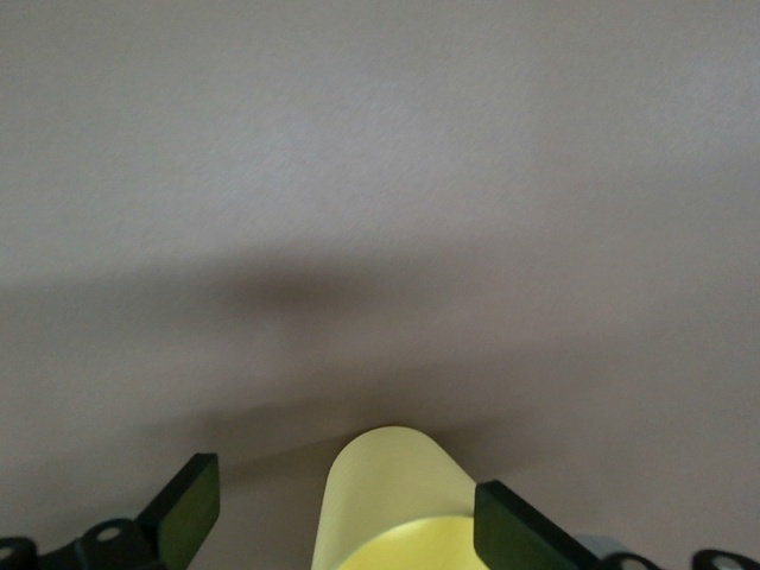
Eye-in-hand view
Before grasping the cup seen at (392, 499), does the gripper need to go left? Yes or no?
no
